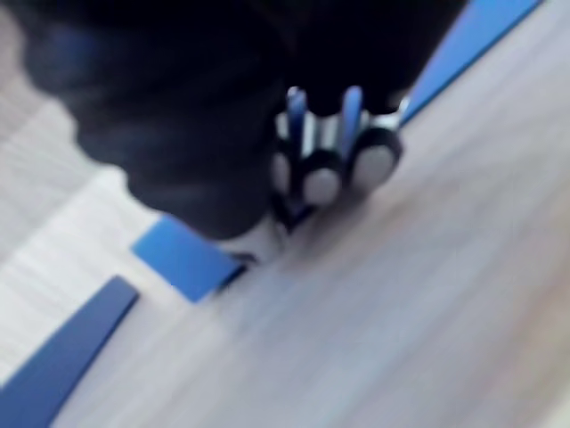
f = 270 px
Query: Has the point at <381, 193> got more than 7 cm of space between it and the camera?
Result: Yep.
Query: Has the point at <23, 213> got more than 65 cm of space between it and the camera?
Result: Nope.
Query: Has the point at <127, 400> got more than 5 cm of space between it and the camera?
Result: Yep.
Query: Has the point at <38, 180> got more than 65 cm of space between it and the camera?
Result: Nope.
